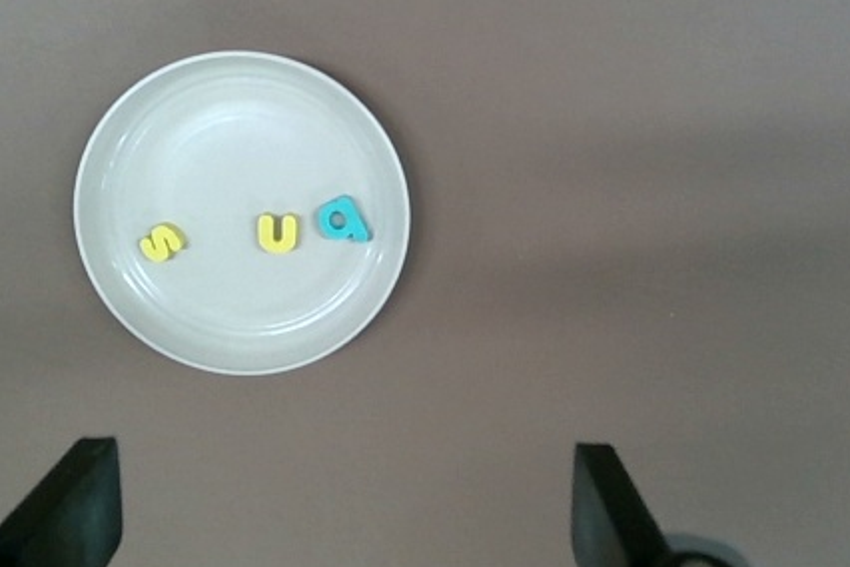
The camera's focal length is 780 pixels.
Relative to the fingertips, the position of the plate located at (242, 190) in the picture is higher.
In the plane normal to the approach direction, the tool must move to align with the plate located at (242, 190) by 3 inches left and 1 inch up.
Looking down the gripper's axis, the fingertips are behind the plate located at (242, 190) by 13 inches.
